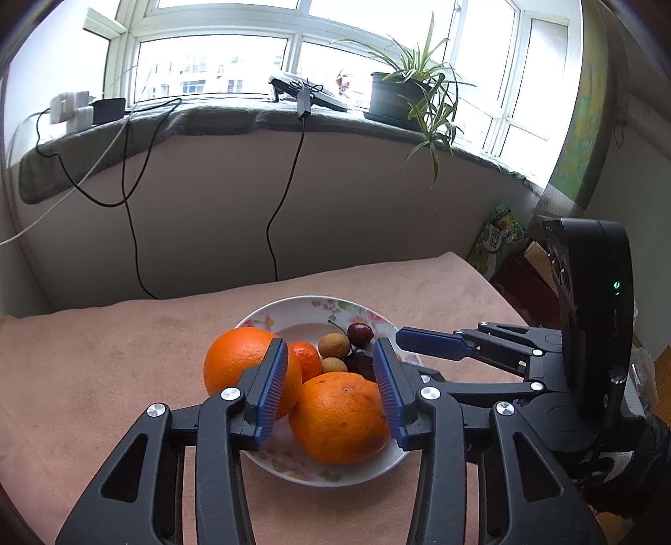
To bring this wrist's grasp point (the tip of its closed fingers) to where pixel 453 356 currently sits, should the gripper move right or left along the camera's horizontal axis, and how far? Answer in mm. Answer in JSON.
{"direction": "right", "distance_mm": 85}

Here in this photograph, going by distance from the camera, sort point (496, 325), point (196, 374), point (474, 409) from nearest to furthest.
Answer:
point (474, 409) → point (496, 325) → point (196, 374)

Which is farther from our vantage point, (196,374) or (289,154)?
(289,154)

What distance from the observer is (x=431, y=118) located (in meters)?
0.32

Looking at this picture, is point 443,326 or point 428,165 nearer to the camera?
point 443,326

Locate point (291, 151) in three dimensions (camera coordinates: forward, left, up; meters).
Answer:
(0.352, 0.059, 0.192)

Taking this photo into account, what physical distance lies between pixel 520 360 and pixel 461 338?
0.05 meters

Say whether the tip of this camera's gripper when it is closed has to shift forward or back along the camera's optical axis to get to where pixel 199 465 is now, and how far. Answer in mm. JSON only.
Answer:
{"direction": "back", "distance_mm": 84}

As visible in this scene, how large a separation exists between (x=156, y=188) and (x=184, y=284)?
18.1 cm

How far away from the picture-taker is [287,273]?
19.59 inches

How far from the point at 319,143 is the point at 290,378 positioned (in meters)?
0.35

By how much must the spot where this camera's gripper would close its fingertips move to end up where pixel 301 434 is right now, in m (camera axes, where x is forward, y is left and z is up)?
(0.011, 0.018, -0.064)

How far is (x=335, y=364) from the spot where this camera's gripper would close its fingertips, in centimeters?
8.9

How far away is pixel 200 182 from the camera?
317 millimetres

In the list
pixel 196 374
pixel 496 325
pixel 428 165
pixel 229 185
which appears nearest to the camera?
pixel 496 325

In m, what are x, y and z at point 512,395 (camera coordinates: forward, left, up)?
(0.087, -0.083, -0.053)

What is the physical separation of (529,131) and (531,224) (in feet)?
3.46

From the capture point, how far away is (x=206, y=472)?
0.04m

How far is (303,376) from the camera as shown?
0.19 metres

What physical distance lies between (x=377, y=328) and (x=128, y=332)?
10.39 inches

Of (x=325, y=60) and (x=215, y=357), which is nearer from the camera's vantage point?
(x=215, y=357)

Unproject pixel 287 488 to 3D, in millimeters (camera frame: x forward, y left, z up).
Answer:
(144, 33, -156)

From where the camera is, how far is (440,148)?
0.46 metres

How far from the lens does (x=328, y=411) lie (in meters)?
0.14

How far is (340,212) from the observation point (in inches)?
18.22

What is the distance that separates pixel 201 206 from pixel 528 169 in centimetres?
210.6

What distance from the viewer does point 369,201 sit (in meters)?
0.48
